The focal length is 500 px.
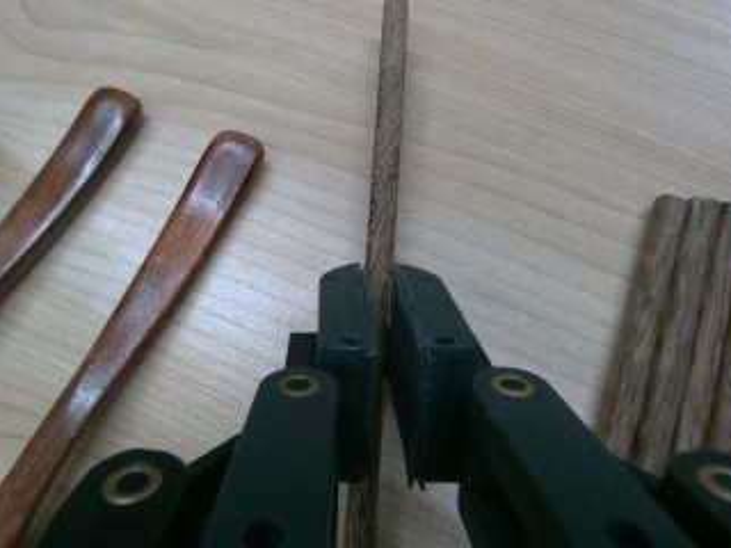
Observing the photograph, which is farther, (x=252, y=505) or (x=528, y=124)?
(x=528, y=124)

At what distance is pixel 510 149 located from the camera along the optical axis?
141mm

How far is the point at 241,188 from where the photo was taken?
0.128 m

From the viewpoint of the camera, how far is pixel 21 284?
4.79 inches

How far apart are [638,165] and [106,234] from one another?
0.478 feet

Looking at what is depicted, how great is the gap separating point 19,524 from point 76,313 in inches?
1.88

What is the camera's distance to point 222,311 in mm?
121

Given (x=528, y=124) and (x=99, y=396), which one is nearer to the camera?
(x=99, y=396)

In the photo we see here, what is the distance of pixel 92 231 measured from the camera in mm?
128

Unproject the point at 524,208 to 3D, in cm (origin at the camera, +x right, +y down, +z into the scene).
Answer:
(4.2, -1.7, 13.4)

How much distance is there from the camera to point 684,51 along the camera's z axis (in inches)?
6.19

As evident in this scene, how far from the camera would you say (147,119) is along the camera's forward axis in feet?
0.467

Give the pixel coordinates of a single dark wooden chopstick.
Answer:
[382, 138]

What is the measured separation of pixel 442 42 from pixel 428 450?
12.8 centimetres

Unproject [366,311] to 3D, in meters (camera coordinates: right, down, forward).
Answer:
(0.000, 0.006, 0.085)

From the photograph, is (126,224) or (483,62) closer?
(126,224)

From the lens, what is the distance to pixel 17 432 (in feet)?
0.354

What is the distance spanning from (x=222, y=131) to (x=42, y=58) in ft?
0.224
